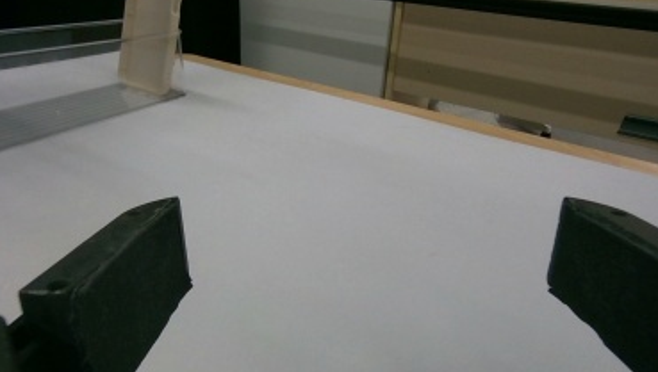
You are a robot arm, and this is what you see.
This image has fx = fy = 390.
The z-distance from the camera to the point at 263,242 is 23.7 cm.
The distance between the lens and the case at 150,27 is 43.9 cm.
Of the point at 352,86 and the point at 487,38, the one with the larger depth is the point at 352,86.
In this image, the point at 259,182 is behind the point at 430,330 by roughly 11.3 cm.
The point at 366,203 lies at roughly 28.1 cm from the camera.
